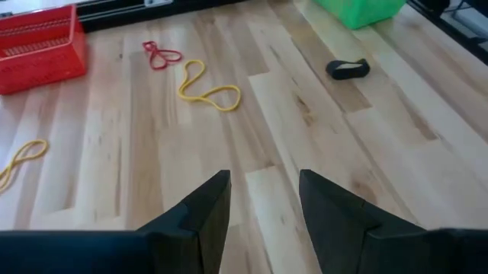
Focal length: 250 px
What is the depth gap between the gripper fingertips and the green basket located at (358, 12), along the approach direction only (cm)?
Estimated 30.9 centimetres.
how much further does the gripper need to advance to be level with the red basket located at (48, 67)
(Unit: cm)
25.5 centimetres forward.
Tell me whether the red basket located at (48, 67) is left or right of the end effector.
Going by the photo, left.
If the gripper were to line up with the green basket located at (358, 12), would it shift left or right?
Going by the photo, right.
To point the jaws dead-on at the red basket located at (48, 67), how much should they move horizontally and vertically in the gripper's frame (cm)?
The gripper should go 28.5 centimetres left and 3.3 centimetres up.
